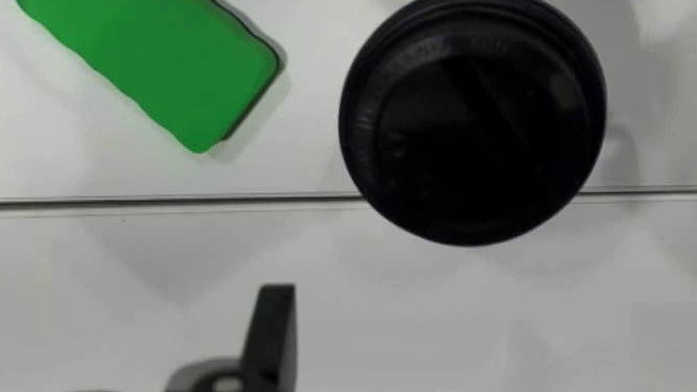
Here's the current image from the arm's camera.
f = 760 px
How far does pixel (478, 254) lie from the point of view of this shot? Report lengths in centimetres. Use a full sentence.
Seen from the camera, pixel (478, 254) lies at a depth of 34.9 centimetres.

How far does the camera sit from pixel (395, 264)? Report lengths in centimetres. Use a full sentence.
From where the picture was taken, pixel (395, 264) is about 35.8 centimetres away.

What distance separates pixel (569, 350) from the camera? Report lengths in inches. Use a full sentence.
In camera coordinates, pixel (569, 350) has a depth of 14.1 inches.

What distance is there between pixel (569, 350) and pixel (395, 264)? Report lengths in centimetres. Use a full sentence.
distance from pixel (569, 350) to pixel (395, 264) is roughly 9.2 centimetres

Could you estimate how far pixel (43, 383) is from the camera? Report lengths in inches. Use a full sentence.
The depth of pixel (43, 383) is 16.7 inches.

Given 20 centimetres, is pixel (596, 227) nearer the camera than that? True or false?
false

